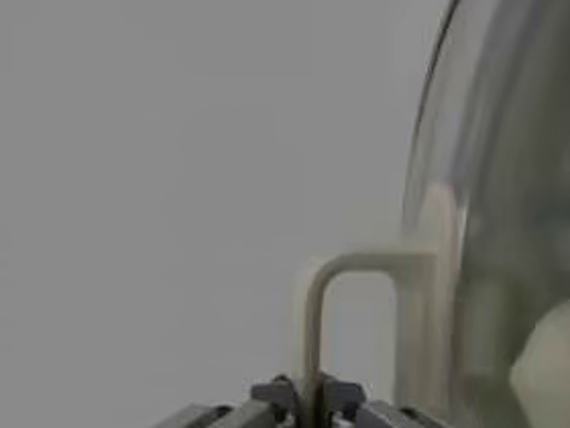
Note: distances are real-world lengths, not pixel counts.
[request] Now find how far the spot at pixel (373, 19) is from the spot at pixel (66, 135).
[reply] 255 mm
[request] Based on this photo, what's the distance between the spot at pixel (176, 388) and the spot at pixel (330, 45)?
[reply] The distance is about 291 mm.
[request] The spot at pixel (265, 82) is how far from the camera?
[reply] 524 mm from the camera.
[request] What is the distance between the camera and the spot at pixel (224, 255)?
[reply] The spot at pixel (224, 255) sits about 520 mm away.
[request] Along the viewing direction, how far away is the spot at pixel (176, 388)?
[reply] The spot at pixel (176, 388) sits about 514 mm away.
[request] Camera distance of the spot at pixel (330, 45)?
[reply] The depth is 525 mm.
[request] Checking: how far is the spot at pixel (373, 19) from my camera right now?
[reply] Looks like 526 mm.
